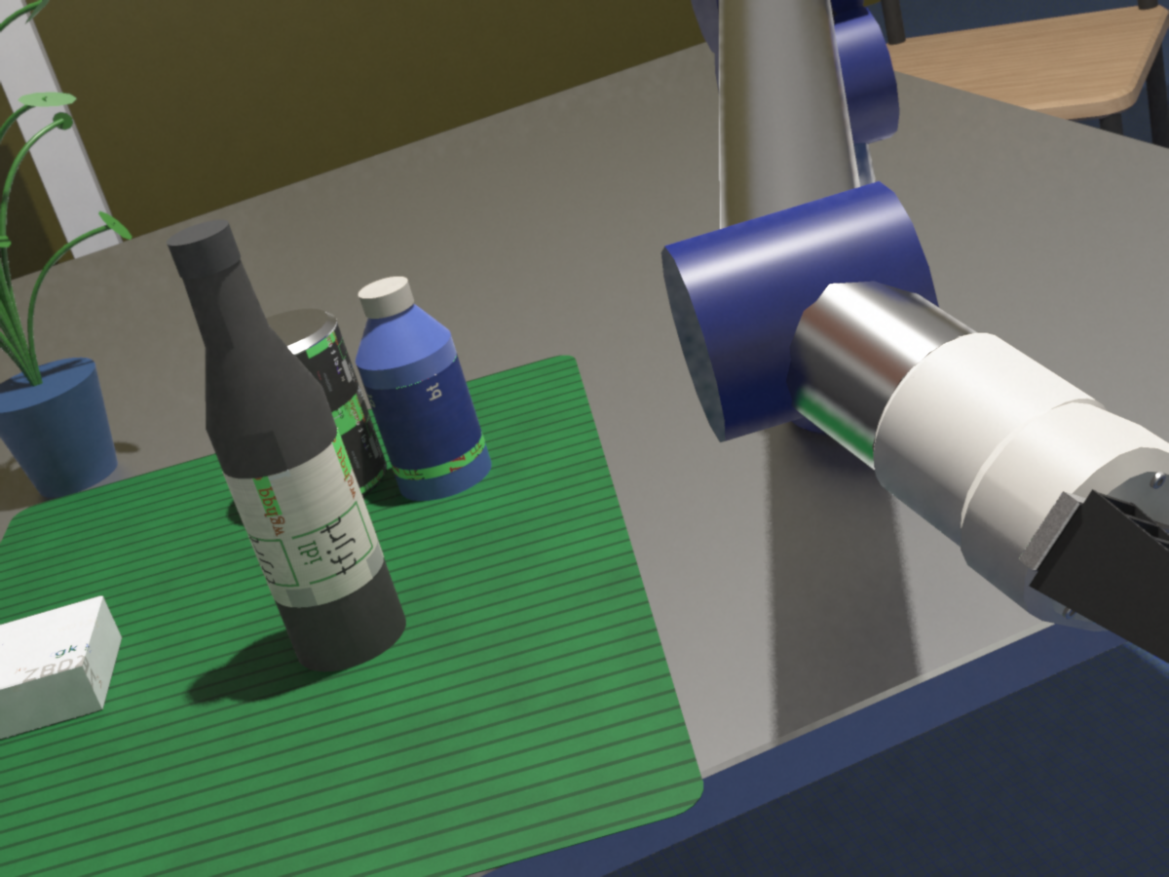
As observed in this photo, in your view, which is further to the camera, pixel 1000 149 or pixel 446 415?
pixel 1000 149

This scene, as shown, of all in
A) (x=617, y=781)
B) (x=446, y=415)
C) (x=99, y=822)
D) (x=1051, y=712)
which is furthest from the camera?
(x=1051, y=712)

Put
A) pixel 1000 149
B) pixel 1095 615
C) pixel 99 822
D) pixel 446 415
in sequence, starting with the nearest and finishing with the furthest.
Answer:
pixel 1095 615 < pixel 99 822 < pixel 446 415 < pixel 1000 149

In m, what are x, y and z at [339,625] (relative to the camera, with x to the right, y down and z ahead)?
(-0.123, 0.094, 0.809)

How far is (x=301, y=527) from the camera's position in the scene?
0.785 m

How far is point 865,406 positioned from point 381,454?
1.791ft

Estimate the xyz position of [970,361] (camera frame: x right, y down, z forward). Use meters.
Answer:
(0.118, -0.024, 0.490)

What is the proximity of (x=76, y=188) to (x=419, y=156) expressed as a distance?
57.95 inches

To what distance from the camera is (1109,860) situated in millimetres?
1522

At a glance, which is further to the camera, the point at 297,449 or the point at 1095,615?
the point at 297,449

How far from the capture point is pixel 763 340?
1.737 ft

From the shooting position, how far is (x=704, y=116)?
1562 millimetres

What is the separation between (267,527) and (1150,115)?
1999 millimetres

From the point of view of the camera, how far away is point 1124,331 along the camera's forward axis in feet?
3.062

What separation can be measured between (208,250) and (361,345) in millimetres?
212

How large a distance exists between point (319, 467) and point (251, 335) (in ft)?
0.235

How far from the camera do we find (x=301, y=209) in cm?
163.5

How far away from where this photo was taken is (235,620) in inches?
35.30

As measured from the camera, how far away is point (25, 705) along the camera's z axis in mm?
839

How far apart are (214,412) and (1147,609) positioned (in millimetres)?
486

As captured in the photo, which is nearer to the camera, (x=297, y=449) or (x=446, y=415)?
(x=297, y=449)

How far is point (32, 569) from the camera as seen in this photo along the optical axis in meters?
1.025

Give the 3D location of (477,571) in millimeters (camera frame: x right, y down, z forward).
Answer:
(-58, 72, 876)
